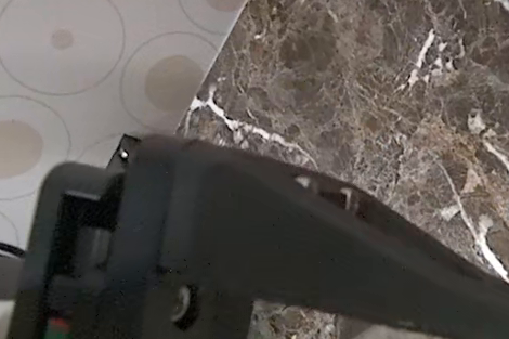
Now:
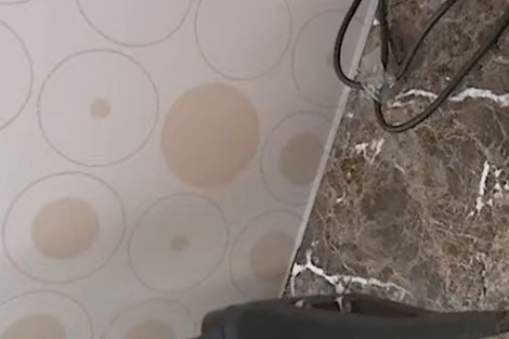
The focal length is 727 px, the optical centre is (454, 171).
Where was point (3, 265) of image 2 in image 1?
out of view
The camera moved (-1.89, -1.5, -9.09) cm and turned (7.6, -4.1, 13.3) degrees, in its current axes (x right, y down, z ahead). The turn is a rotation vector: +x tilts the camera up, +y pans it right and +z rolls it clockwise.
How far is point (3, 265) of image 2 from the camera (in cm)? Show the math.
Match in image 1: out of view, so can't triangulate
Depth by eye ≈ 66.3 cm
